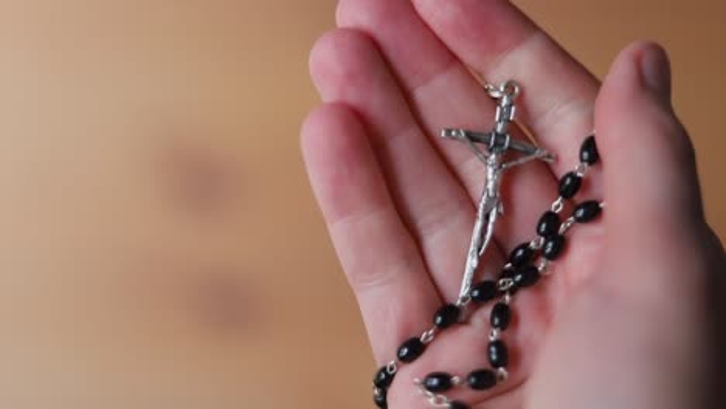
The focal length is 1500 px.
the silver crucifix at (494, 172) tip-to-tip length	5.2cm.
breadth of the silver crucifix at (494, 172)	2.7cm.
